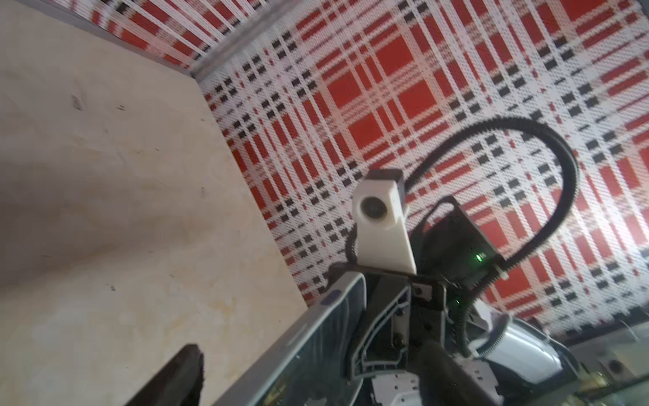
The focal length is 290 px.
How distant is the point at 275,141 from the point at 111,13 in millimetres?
420

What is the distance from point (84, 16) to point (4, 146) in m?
0.345

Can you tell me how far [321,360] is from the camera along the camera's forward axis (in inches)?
5.32

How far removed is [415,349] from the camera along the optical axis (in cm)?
22.9

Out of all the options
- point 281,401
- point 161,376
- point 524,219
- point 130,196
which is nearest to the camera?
point 161,376

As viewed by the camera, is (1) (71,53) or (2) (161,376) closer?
(2) (161,376)

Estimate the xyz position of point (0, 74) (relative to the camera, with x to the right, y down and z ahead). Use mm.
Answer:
(-372, -138, 310)

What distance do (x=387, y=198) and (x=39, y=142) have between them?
0.396m

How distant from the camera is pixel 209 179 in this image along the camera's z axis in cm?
59.6

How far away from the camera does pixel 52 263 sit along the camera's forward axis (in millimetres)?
281

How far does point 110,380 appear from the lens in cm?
28.5

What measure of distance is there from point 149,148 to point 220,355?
1.100 feet

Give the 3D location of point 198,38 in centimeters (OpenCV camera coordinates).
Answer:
(-31.5, -38.3, 69.2)

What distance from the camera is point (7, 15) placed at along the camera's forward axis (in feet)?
1.135

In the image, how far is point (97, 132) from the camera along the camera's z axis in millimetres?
394

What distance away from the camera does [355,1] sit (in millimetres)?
708

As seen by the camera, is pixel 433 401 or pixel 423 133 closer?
pixel 433 401

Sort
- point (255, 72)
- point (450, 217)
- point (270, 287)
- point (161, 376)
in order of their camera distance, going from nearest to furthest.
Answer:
1. point (161, 376)
2. point (450, 217)
3. point (270, 287)
4. point (255, 72)

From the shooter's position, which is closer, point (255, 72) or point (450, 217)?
point (450, 217)

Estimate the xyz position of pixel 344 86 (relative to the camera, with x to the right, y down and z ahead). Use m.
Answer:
(0.051, -0.280, 0.736)

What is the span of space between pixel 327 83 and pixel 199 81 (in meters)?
0.364

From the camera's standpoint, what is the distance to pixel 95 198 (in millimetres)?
352

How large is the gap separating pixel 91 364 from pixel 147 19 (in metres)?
0.604
